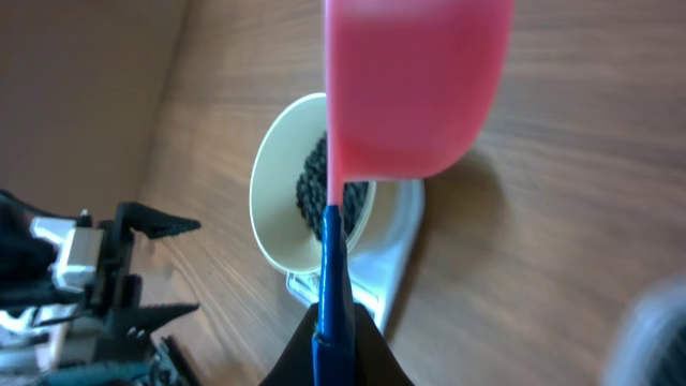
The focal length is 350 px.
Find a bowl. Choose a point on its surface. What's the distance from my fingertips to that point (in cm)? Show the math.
Where the fingertips would meet: at (338, 320), depth ~ 9.5 cm
Bowl: at (289, 245), depth ~ 36.4 cm
Forward = object depth - fingertip depth = 36.4 - 9.5 = 26.9 cm
Right of the fingertips ~ -5.2 cm
Down from the fingertips ~ 2.0 cm
Total distance = sqrt(forward**2 + right**2 + down**2) = sqrt(26.9**2 + (-5.2)**2 + 2.0**2) = 27.5 cm
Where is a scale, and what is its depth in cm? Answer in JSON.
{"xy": [377, 262], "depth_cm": 34.7}
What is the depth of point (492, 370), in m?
0.284
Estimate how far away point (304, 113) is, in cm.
35.3
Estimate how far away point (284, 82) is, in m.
0.547
